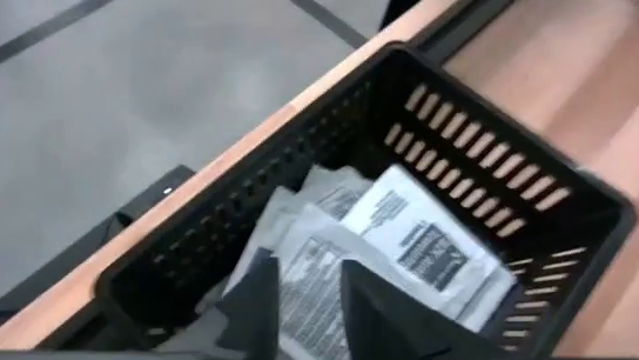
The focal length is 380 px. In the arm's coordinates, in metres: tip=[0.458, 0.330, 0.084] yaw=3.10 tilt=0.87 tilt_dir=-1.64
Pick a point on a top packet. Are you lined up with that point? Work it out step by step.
Top packet: at (315, 282)
Going straight down, the gripper lands at: (316, 286)
Offset right in the picture ≈ 0.000 m
Offset up in the picture ≈ 0.001 m
Picture right, in the arm's axes = (cos(yaw), sin(yaw)) = (cos(3.10), sin(3.10)) = (-0.999, 0.042)
Picture up, in the arm's axes = (-sin(yaw), cos(yaw)) = (-0.042, -0.999)
Move = offset right * picture right + offset up * picture up = 0.000 * (-0.999, 0.042) + 0.001 * (-0.042, -0.999) = (0.000, -0.001) m
Target = tip + move = (0.458, 0.330) + (0.000, -0.001) = (0.458, 0.329) m
Distance to move = sqrt(0.000^2 + (-0.001)^2) = 0.001 m
Lined up (within 0.02 m)? 0.001 < 0.02, so yes
